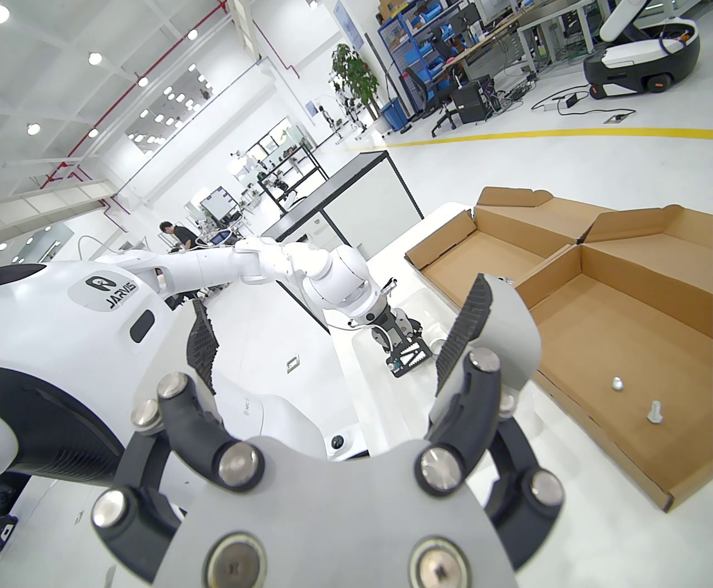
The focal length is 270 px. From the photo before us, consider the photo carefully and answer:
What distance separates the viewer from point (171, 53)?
457.1 cm

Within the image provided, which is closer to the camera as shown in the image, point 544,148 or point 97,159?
point 544,148

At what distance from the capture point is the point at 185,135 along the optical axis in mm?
5372

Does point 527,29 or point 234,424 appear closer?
point 234,424

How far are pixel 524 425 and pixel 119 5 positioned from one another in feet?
18.734

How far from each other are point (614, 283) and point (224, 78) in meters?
6.885

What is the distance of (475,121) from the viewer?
3300mm

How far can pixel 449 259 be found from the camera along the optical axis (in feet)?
2.349

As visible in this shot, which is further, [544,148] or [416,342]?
[544,148]

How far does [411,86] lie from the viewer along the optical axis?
13.355 ft

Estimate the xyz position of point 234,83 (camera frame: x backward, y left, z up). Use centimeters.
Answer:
(-516.0, 214.0, 399.1)

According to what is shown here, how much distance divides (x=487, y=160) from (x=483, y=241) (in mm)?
2357

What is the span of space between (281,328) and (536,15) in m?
4.408

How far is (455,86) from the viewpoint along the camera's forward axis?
3.393 m

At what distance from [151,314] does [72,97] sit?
5.992 metres

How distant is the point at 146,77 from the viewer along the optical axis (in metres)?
4.622

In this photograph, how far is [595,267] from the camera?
0.432 meters

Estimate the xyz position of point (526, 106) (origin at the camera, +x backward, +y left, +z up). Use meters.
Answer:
(-2.759, -2.009, 1.954)

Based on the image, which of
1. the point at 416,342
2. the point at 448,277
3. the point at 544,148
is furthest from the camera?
the point at 544,148

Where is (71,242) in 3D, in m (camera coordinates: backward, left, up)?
(-5.237, 5.489, 0.869)

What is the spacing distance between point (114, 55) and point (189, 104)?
1548 millimetres

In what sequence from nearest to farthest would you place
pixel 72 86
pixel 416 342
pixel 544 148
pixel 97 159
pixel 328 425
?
pixel 416 342 < pixel 328 425 < pixel 544 148 < pixel 72 86 < pixel 97 159

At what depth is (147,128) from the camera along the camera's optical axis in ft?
17.497
